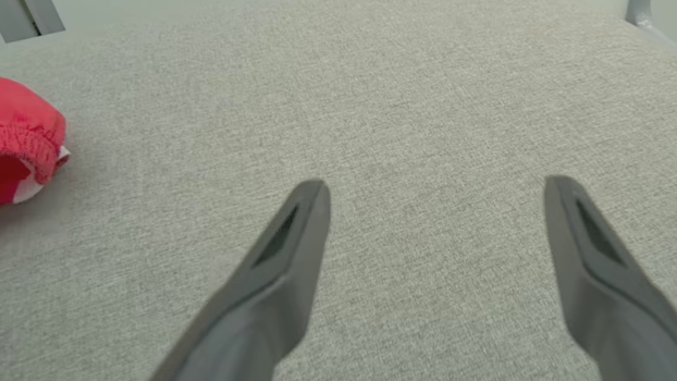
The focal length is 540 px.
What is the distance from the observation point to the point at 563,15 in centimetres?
39.9

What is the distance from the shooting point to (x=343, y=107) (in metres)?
0.32

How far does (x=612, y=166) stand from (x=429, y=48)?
15.6cm

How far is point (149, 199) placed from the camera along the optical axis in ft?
0.92

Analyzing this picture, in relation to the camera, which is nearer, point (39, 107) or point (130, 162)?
point (39, 107)

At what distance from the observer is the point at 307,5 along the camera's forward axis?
451 mm

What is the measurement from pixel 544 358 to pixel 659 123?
169 mm

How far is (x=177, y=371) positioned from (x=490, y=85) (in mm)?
291

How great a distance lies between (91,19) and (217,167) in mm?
590

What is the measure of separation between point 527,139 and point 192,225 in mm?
177

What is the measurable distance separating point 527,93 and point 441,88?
53 millimetres

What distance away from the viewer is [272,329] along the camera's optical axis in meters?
0.09

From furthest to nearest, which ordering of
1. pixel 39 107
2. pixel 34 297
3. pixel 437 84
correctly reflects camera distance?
pixel 437 84, pixel 39 107, pixel 34 297

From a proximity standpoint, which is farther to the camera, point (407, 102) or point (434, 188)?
point (407, 102)

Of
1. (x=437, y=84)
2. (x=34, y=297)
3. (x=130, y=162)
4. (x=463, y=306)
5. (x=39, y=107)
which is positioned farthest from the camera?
(x=437, y=84)

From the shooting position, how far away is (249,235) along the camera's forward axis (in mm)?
255

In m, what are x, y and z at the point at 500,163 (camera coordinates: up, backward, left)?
(0.014, -0.272, -0.085)

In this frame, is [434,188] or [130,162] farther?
[130,162]

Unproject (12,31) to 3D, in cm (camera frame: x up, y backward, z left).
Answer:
(21.2, -75.3, 42.6)

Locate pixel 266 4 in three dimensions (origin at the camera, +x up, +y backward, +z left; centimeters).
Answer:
(15.9, -46.3, 6.1)

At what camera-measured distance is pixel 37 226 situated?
0.27 m

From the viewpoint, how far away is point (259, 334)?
0.08 meters

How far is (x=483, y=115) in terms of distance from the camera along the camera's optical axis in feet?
0.99
